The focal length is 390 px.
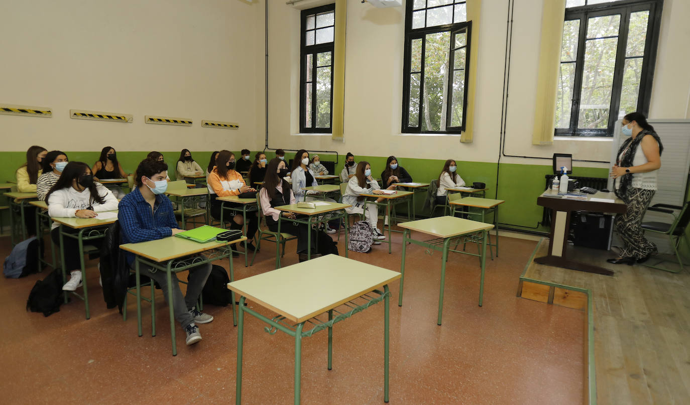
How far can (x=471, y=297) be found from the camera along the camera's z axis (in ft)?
11.1

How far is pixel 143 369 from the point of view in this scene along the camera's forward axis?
2.23 meters

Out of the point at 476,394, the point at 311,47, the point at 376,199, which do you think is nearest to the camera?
the point at 476,394

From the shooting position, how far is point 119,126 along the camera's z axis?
6461 millimetres

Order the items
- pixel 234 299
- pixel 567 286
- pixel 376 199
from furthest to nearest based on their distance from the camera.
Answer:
pixel 376 199 > pixel 567 286 > pixel 234 299

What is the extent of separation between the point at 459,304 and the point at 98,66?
20.9 feet

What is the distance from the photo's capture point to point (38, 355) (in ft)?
7.67

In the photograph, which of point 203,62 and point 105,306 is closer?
point 105,306

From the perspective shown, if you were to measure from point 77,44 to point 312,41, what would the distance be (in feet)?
14.2

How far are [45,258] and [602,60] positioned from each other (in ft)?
24.3

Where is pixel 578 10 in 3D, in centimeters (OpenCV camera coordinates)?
(330, -272, 544)

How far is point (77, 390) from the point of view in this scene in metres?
2.02

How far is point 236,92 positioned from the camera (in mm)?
8469

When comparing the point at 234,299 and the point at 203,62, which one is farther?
the point at 203,62

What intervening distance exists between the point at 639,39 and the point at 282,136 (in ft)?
21.2

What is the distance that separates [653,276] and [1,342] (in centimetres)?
516

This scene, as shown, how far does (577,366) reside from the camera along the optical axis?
7.70 feet

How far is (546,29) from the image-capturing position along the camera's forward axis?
545cm

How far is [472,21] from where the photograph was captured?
594 cm

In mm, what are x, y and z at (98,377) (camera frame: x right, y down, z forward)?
(-1369, 970, 2137)

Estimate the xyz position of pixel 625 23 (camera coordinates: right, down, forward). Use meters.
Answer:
(3.78, -2.41, 5.18)

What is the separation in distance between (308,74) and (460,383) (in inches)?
297
